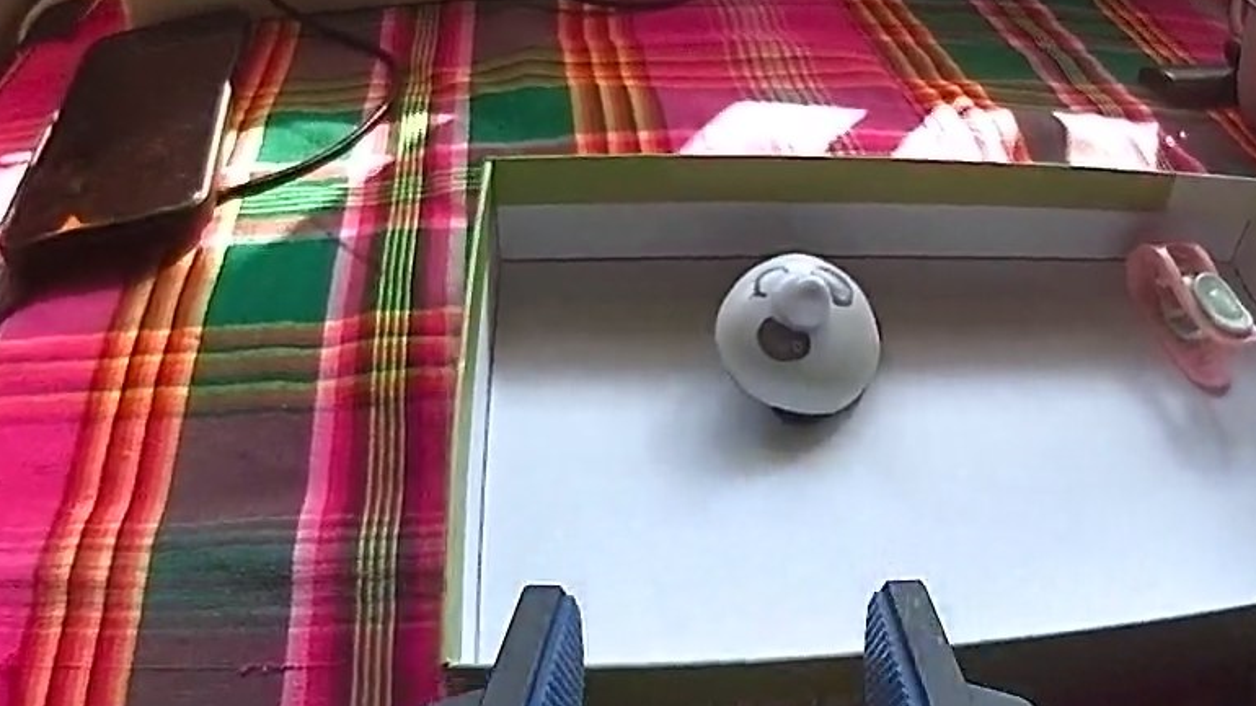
Can you estimate how wide the white round gadget near (x=796, y=326) actually is, in mm? -> 41
